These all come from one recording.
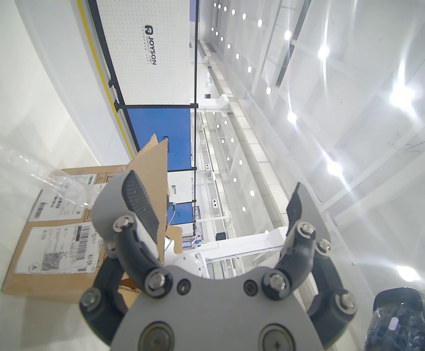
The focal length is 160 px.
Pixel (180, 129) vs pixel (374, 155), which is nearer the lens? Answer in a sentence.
Pixel (180, 129) is nearer.

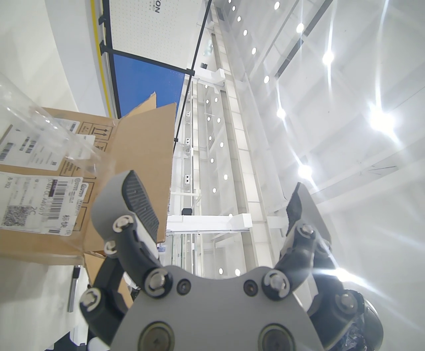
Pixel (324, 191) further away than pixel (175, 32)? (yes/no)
yes

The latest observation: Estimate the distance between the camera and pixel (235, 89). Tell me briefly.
Roughly 663 centimeters from the viewpoint.

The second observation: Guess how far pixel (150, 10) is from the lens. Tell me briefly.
Depth: 158 centimeters.

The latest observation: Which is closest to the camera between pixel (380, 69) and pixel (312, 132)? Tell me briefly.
Pixel (380, 69), by the look of it.

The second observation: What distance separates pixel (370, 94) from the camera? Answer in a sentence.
It's 289 centimeters away.

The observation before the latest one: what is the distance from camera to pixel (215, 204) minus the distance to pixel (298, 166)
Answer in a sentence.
Pixel (215, 204) is farther by 207 centimeters.

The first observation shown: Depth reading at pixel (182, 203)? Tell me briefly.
About 428 centimeters.

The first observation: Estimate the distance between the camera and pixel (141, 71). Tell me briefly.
About 195 centimeters from the camera.

